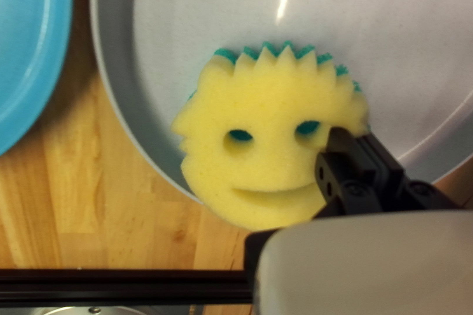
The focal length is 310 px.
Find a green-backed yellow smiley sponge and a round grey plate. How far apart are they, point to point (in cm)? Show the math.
Green-backed yellow smiley sponge: at (267, 160), depth ~ 15.7 cm
Round grey plate: at (424, 47), depth ~ 18.5 cm
Gap in the image plane ~ 11.9 cm
Depth gap = 18.5 - 15.7 = 2.8 cm
Straight-line distance = sqrt(gap in the image plane**2 + depth gap**2) = sqrt(11.9**2 + 2.8**2) = 12.2 cm
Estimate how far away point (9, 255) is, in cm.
23.8
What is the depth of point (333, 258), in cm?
6.9
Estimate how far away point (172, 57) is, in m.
0.172
